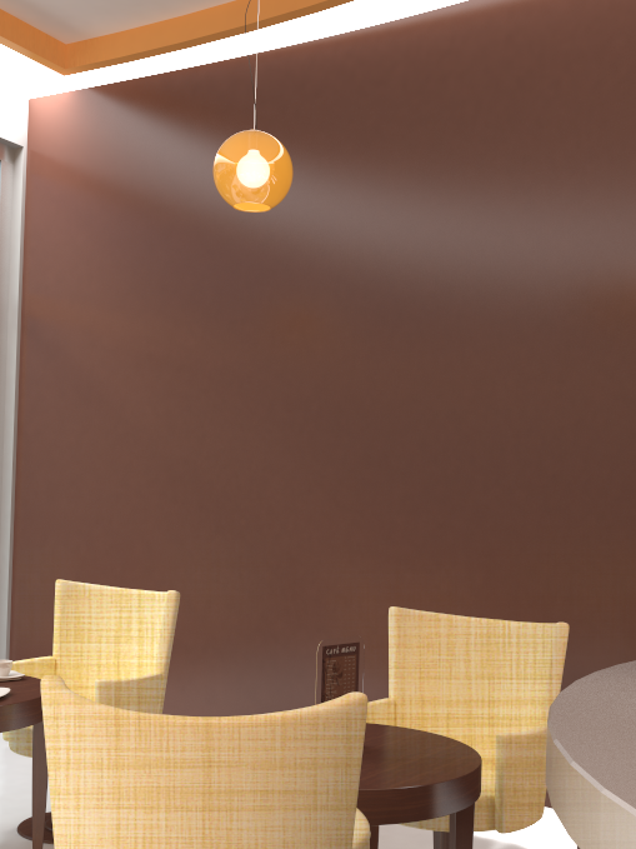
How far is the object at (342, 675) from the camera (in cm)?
328.5
